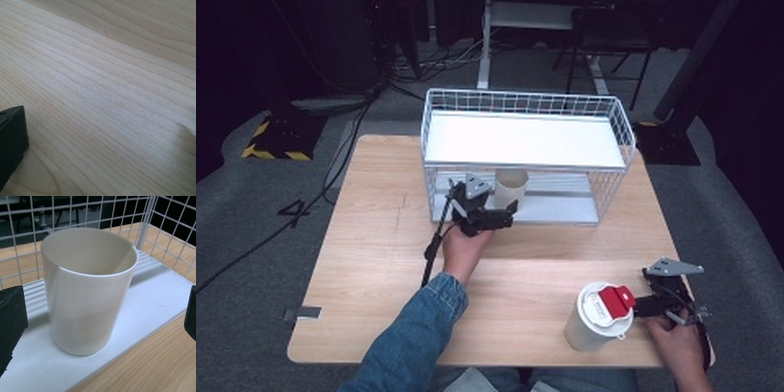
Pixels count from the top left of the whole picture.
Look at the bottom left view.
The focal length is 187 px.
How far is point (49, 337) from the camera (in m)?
0.200
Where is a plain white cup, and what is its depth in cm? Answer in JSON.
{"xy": [89, 290], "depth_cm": 12.1}
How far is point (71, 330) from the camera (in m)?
0.156
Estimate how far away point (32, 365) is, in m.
0.175
